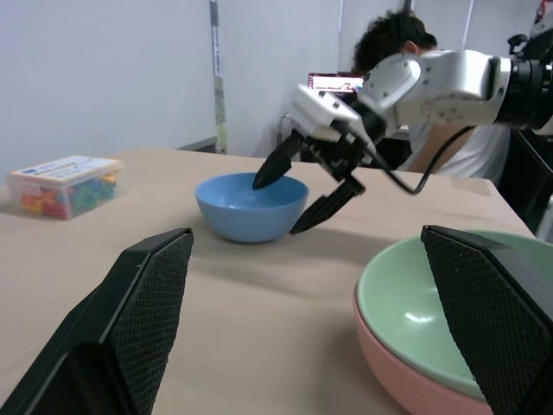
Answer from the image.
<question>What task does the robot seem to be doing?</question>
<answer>Robot arms seem to be handling bowls on a table, perhaps to stack them.</answer>
<question>Quick one: depth of the pink bowl at <406, 381>?</question>
<answer>6.3 inches</answer>
<question>Need to know if the spot at <317, 242> is further from the camera than the spot at <322, 111>.</question>
<answer>yes</answer>
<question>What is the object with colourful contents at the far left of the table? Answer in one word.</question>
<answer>Box</answer>
<question>distance camera the spot at <289, 280></question>
<answer>12.8 inches</answer>
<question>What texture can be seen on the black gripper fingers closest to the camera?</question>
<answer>Their inner surfaces have a fine, grid-like texture.</answer>
